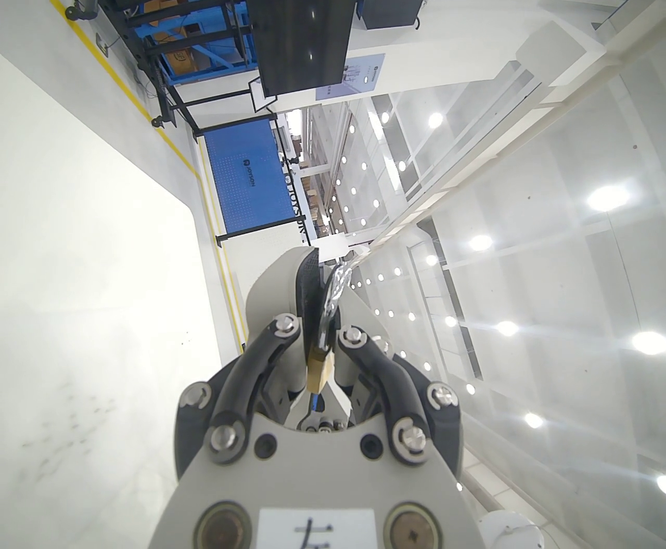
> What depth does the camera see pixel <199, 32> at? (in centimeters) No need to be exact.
Estimated at 206 centimeters.
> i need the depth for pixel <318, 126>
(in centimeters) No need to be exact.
The depth is 1032 centimeters.
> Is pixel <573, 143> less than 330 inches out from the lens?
Yes.
